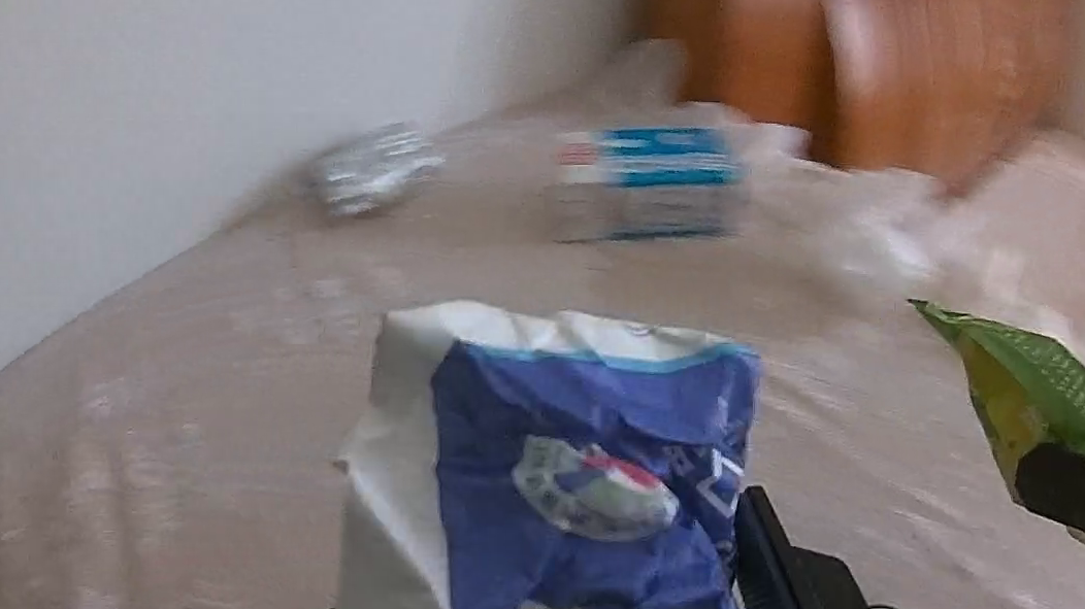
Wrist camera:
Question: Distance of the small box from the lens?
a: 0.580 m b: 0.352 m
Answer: b

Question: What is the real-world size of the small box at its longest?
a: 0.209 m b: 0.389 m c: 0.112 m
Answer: c

